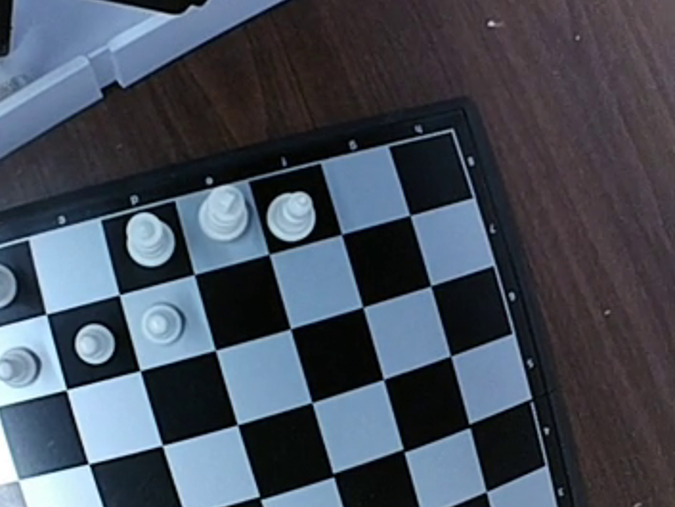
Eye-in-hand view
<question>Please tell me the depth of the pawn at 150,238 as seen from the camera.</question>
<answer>246mm</answer>
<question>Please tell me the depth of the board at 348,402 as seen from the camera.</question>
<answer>260mm</answer>
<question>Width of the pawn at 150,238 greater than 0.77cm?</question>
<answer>yep</answer>
